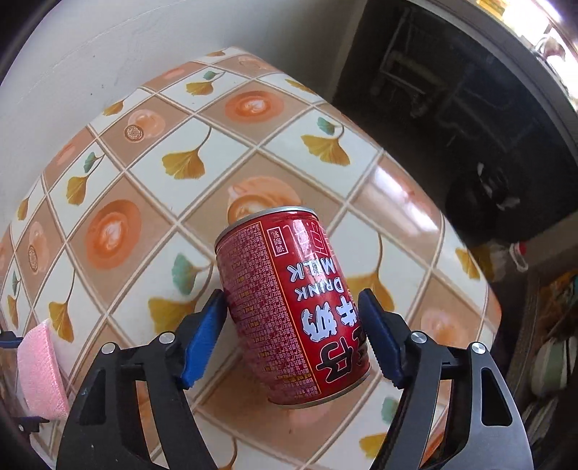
If you stretched a string from the surface at [327, 209] straight to the surface at [311, 116], how long would it be?
Answer: Around 131 millimetres
The red milk-drink can is how far from the camera? Write "N/A" for anything that's not in the picture.
Answer: Around 87 millimetres
Let me know the depth of the tiled table at pixel [108, 231]. Write "N/A" for anything that's not in the picture.
Answer: Around 159 millimetres
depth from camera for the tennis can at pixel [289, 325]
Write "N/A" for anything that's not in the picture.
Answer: N/A
I wonder if the surface at [316, 342] is further away from the camera than the surface at [208, 399]. (Y/N)
Answer: N
